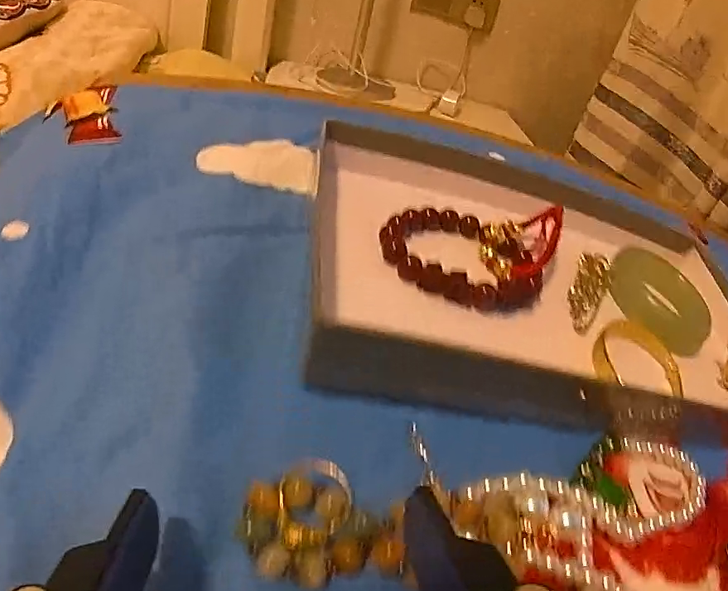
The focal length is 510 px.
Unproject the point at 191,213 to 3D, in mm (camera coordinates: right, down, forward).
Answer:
(-80, -40, 231)

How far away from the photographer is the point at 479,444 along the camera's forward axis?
176 millimetres

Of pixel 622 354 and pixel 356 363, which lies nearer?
pixel 356 363

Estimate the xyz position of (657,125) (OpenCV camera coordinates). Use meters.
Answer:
(0.507, -0.304, 0.739)

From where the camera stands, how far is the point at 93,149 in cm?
25.5

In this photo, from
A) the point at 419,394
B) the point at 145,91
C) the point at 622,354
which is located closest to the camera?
the point at 419,394

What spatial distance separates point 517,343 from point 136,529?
177 mm

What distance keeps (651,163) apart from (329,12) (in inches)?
26.13

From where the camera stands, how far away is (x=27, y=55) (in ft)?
1.895

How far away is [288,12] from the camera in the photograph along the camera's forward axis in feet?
3.014

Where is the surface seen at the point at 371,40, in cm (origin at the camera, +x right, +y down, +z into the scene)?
(3.3, -52.9, 97.0)

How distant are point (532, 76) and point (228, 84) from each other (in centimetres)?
85.8

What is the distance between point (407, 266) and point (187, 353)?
103 millimetres

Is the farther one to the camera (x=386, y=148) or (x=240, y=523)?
(x=386, y=148)

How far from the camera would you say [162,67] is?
79.4 centimetres

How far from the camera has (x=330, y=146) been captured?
0.945 feet

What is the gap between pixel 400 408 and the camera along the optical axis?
179 mm

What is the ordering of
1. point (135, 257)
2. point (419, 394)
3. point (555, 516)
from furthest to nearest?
point (135, 257), point (419, 394), point (555, 516)

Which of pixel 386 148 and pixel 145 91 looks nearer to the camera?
pixel 386 148

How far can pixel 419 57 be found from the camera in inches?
39.22

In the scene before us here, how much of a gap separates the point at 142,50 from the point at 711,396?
3.113 ft

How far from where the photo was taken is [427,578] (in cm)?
9.4

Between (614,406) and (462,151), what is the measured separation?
6.93 inches
